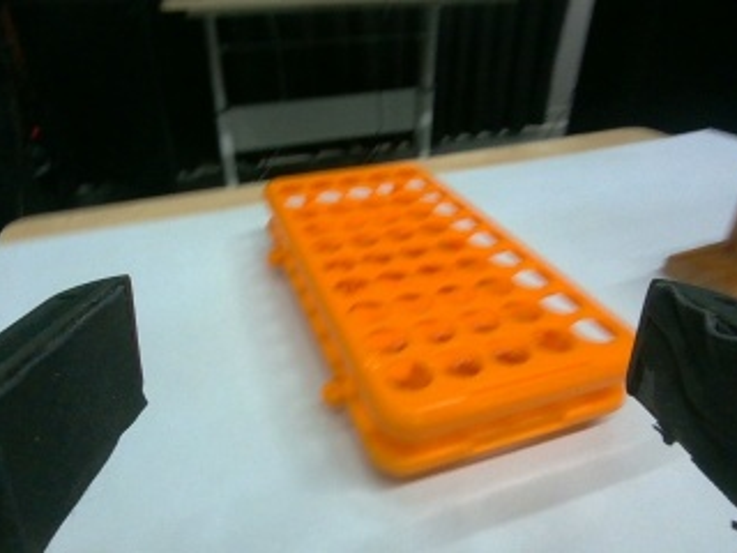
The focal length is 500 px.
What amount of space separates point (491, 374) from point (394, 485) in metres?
0.064

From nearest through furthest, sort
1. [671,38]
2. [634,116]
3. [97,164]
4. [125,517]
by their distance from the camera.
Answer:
[125,517] < [671,38] < [634,116] < [97,164]

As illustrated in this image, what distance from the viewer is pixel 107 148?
5.634 ft

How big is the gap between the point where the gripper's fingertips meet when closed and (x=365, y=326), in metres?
0.114

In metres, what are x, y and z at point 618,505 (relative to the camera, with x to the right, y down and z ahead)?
(0.101, 0.093, 0.208)

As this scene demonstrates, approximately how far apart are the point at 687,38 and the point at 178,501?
1467mm

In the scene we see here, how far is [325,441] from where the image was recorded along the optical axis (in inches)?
9.12

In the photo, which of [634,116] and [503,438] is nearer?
[503,438]

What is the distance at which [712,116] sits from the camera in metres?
1.221

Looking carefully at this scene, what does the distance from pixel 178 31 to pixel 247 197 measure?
166.2 centimetres

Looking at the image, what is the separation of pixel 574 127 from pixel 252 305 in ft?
5.099

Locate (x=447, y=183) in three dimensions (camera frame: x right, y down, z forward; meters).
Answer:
(0.076, -0.091, 0.494)

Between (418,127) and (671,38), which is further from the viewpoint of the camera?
(418,127)

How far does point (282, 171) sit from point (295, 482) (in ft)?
6.756

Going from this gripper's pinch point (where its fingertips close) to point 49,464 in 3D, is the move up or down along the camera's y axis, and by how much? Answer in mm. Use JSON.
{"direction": "down", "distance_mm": 17}

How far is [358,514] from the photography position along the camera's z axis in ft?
0.661

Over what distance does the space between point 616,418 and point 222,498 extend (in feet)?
0.612

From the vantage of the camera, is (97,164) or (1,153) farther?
(97,164)

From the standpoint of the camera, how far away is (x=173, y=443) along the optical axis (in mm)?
227

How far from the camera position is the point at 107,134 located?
5.515ft

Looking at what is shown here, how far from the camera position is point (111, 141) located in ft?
5.531

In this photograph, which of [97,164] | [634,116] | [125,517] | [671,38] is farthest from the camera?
[97,164]

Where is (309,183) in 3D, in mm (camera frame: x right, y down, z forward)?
(-44, -69, 369)

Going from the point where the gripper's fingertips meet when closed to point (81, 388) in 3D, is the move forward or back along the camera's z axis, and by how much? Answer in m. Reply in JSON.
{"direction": "back", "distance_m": 0.044}

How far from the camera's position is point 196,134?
6.737 ft

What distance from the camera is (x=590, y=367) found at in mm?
208

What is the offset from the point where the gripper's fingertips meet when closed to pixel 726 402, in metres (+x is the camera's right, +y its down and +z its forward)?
(0.048, 0.010, -0.041)
